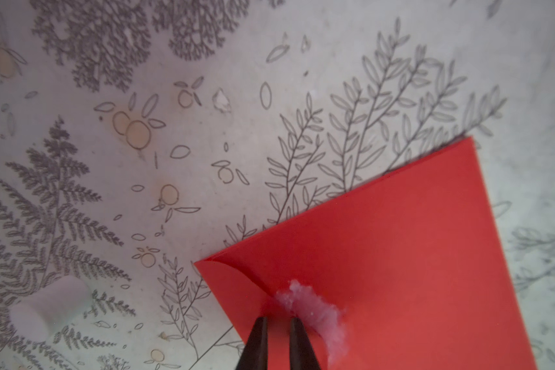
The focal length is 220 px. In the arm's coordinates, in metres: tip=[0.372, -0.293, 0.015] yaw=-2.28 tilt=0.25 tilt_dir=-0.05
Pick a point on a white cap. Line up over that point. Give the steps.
White cap: pixel (50, 307)
Spot straight below the gripper: (284, 325)
Error right in the picture ≈ -0.099 m
Error up in the picture ≈ 0.009 m
Picture right, in the arm's axes = (cos(yaw), sin(yaw)) = (cos(-2.28), sin(-2.28)) = (-0.651, -0.759)
Picture up, in the arm's axes = (-sin(yaw), cos(yaw)) = (0.759, -0.651)
Move = error right · picture right + error up · picture up = -0.099 · (-0.651, -0.759) + 0.009 · (0.759, -0.651) = (0.071, 0.069) m
Target = tip + move = (0.372, -0.293) + (0.071, 0.069) = (0.443, -0.224) m
Distance to move = √(0.071² + 0.069²) = 0.099 m
Lined up to begin with (within 0.02 m)? 0.099 ≥ 0.02, so no
